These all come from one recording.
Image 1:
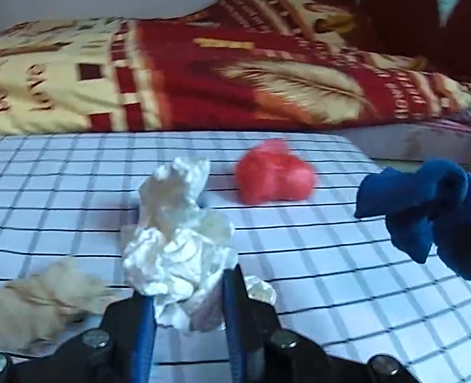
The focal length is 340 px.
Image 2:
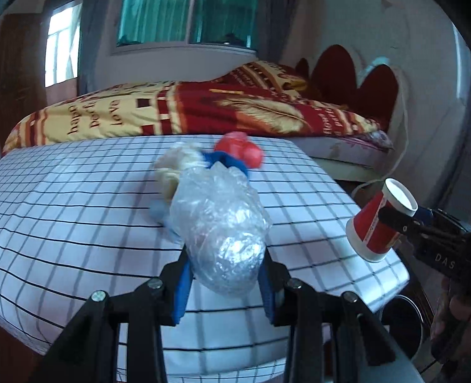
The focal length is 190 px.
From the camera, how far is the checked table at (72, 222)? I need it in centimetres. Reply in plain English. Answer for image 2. It's about 20.2 centimeters away.
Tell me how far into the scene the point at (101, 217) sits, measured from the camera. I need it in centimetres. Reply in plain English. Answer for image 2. Around 22.5 centimeters.
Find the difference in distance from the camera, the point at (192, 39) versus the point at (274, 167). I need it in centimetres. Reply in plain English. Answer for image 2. The point at (192, 39) sits 107.3 centimeters further back.
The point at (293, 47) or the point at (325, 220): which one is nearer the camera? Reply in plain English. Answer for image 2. The point at (325, 220) is nearer.
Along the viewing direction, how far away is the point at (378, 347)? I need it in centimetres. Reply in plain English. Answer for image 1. Roughly 24.1 centimeters from the viewpoint.
